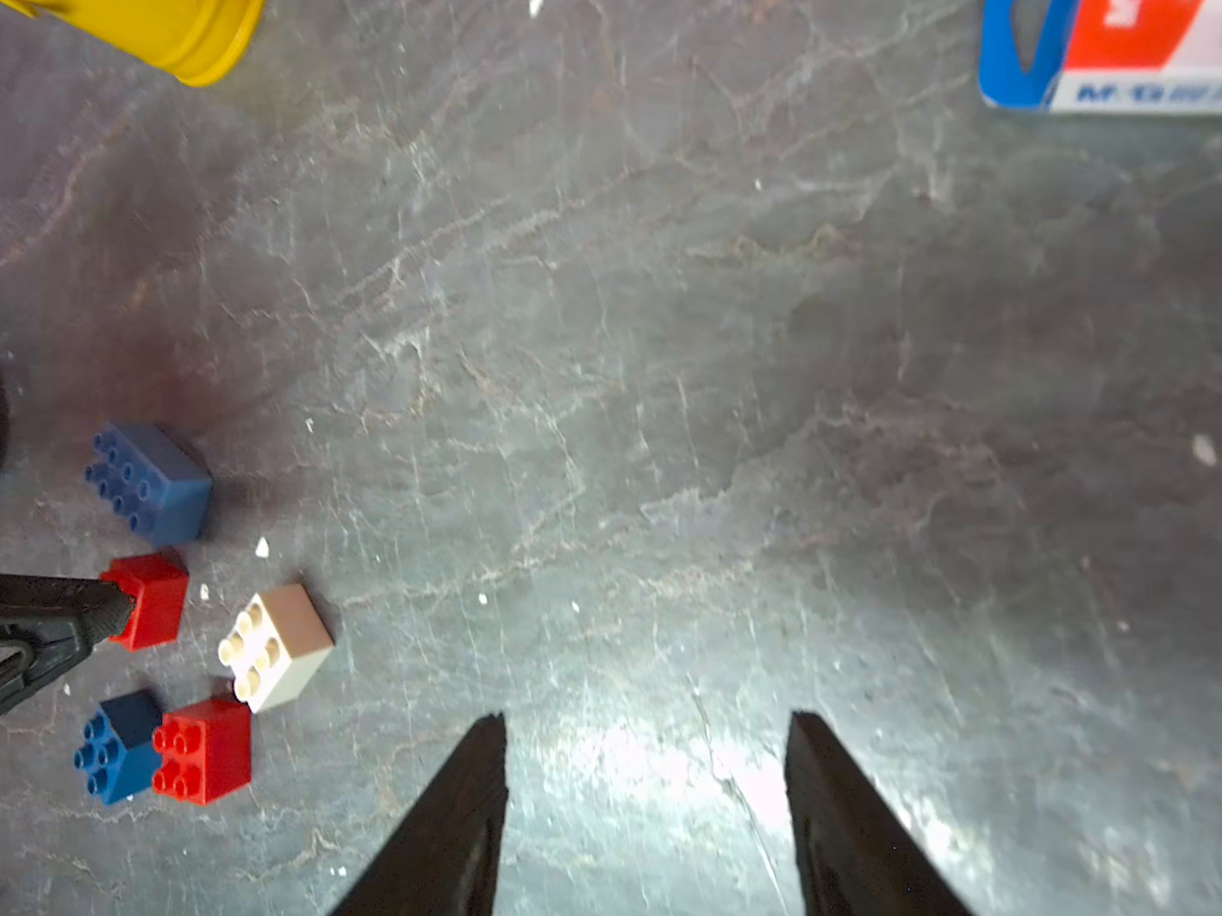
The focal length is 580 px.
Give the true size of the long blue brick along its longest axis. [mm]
71
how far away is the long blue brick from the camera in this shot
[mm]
266
